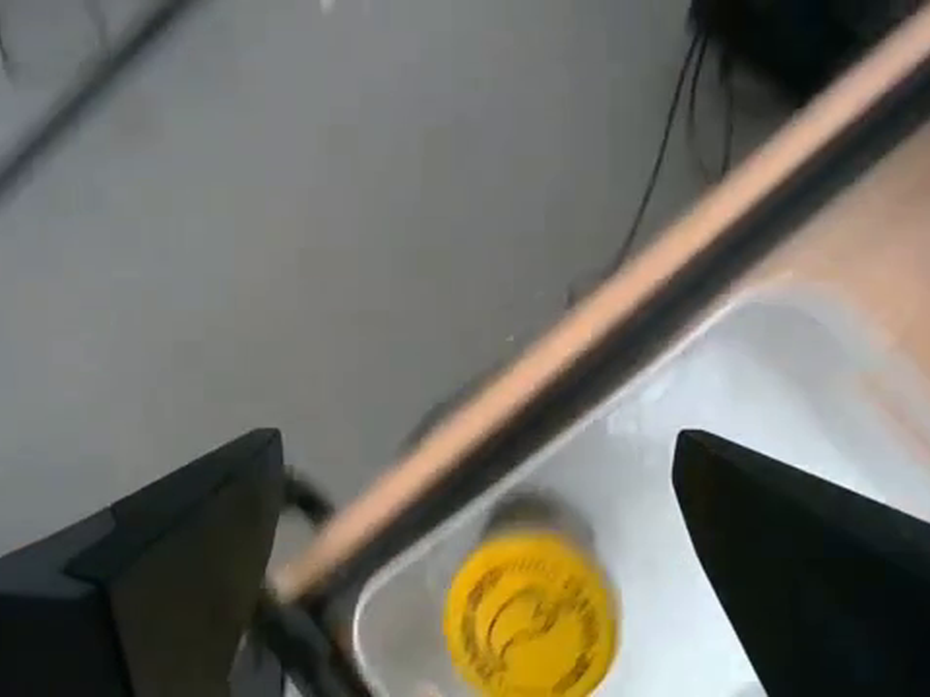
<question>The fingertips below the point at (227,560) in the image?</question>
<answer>no</answer>
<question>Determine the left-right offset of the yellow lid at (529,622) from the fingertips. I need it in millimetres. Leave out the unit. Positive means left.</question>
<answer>-18</answer>
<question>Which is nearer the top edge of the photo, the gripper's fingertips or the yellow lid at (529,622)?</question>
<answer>the gripper's fingertips</answer>
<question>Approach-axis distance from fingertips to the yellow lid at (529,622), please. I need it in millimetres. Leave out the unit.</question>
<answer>40</answer>
